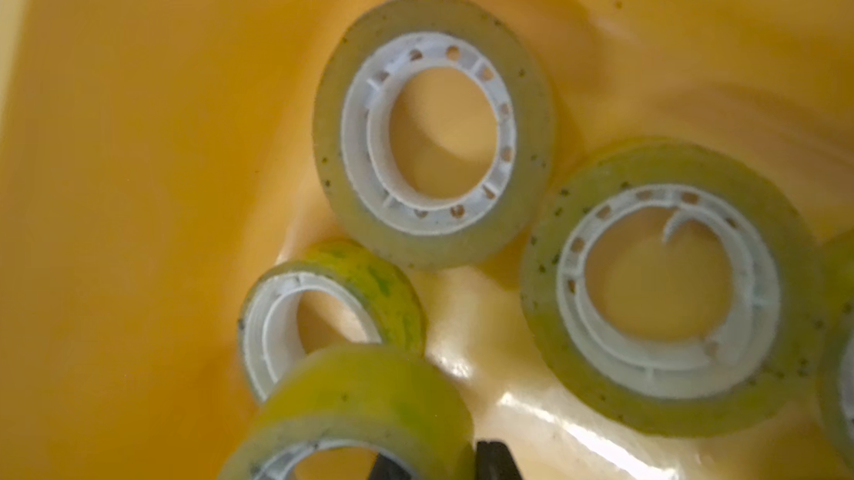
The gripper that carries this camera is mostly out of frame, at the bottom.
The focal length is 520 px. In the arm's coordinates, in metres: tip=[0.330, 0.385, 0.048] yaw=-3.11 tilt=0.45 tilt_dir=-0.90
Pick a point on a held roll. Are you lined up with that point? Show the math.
Held roll: at (344, 405)
Where the gripper would land: (439, 476)
Gap right in the image ~ -0.011 m
Gap up in the image ~ 0.018 m
Image right, in the arm's axes = (cos(yaw), sin(yaw)) = (cos(-3.11), sin(-3.11)) = (-1.000, -0.032)
Image up, in the arm's axes = (-sin(yaw), cos(yaw)) = (0.032, -1.000)
Move = gap right * image right + gap up * image up = -0.011 * (-1.000, -0.032) + 0.018 * (0.032, -1.000) = (0.012, -0.018) m
New position = tip + move = (0.330, 0.385) + (0.012, -0.018) = (0.342, 0.367) m
Distance to move = sqrt(0.012**2 + (-0.018)**2) = 0.022 m
Lined up (within 0.02 m)? 0.022 >= 0.02, so no
